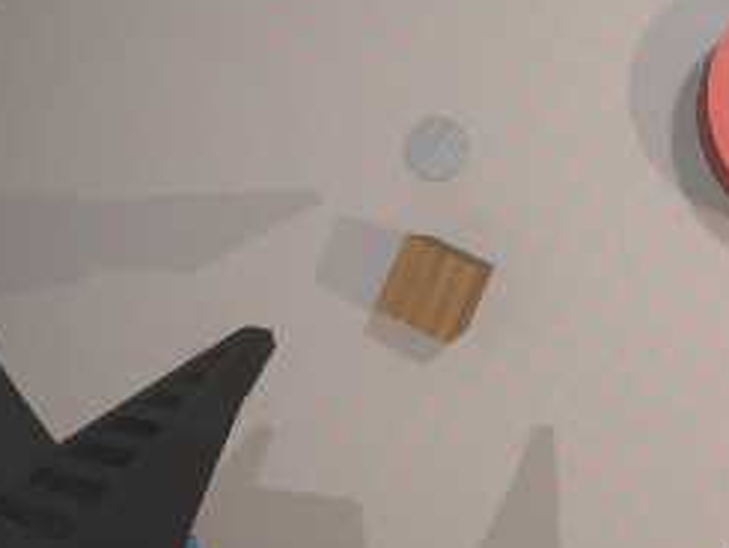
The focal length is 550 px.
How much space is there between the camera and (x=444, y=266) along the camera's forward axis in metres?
0.192

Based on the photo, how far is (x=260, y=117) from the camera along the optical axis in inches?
10.05

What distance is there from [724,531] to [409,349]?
15.7 cm

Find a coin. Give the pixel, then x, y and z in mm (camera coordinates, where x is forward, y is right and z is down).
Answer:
[438, 147], at (218, 29, -51)

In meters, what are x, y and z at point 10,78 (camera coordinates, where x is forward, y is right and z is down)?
(0.354, -0.283, -0.133)

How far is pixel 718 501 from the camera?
181mm

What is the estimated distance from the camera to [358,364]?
0.240 metres

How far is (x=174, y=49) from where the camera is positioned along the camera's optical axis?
0.279 metres

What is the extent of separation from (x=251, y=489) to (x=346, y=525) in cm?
5.4

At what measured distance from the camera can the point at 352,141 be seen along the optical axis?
0.774 feet

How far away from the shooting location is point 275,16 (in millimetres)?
251

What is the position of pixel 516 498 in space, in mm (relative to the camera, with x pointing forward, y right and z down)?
(216, 59, 96)

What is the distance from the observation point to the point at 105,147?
0.302m

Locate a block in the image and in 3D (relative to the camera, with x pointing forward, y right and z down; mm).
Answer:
[435, 287], at (193, 25, 5)
